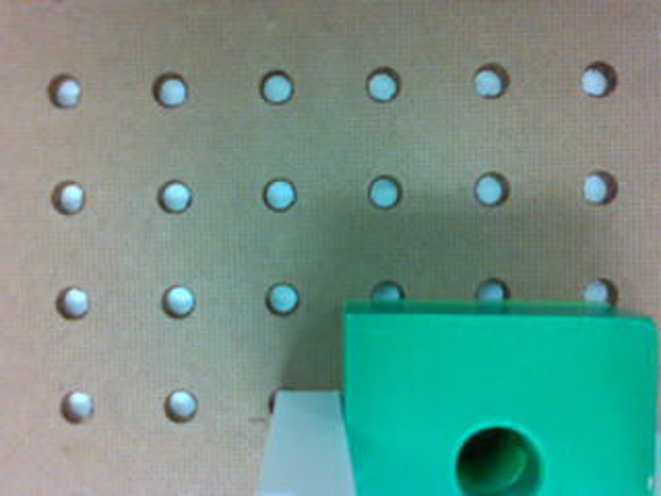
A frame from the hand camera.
<question>Tell me the distance from the viewpoint to the spot at pixel x=279, y=63.</question>
<answer>0.15 m</answer>
<question>What is the distance between the camera and the spot at pixel x=133, y=218?</question>
<answer>0.15 m</answer>
<question>Distance of the spot at pixel x=170, y=354 from the lens?</question>
<answer>0.15 m</answer>
<question>Report the point-to-point distance between the spot at pixel x=170, y=354 and the spot at pixel x=567, y=253.</question>
<answer>0.10 m</answer>
